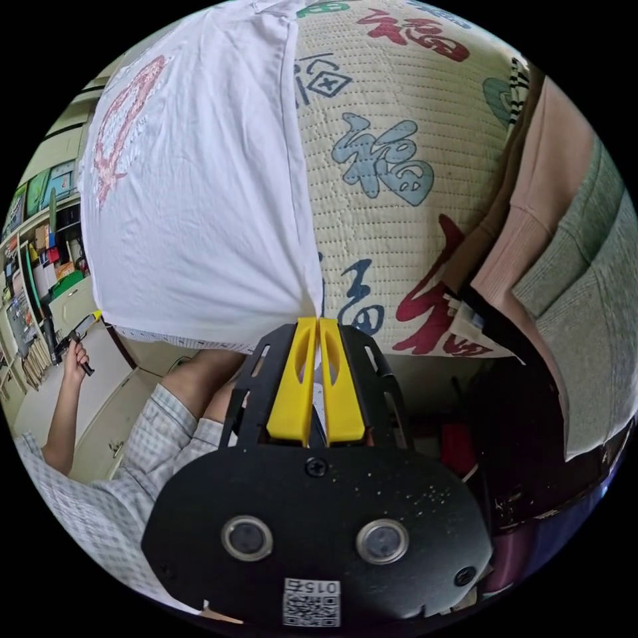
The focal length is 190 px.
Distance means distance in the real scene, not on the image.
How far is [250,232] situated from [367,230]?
0.153m

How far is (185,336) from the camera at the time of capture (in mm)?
376

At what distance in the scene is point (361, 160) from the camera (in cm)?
15.9

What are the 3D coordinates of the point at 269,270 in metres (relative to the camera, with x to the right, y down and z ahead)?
(-0.073, -0.076, 0.255)

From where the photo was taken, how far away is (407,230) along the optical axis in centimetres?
19.4

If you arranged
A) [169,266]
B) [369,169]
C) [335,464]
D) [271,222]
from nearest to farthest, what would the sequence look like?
[335,464] → [369,169] → [271,222] → [169,266]

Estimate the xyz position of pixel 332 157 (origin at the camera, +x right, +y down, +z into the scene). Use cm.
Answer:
(1.4, -18.8, 16.3)

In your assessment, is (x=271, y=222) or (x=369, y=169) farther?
(x=271, y=222)

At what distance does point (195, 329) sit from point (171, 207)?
0.816 feet

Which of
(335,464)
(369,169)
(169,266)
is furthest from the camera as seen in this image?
(169,266)

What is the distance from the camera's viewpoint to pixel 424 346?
287mm

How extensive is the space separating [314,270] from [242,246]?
4.28 inches

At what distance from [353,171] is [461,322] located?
0.789 ft

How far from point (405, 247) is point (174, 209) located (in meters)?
0.356

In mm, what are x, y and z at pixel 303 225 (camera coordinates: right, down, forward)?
(-21, -122, 215)

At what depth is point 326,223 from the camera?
8.31 inches

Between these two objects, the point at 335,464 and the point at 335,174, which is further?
the point at 335,174

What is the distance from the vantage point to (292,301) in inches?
11.01

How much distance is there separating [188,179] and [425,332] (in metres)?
0.437

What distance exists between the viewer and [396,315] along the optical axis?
25.8 cm

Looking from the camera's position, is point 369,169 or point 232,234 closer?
point 369,169

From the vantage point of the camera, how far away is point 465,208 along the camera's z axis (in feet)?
0.536

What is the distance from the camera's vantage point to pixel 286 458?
0.152 ft
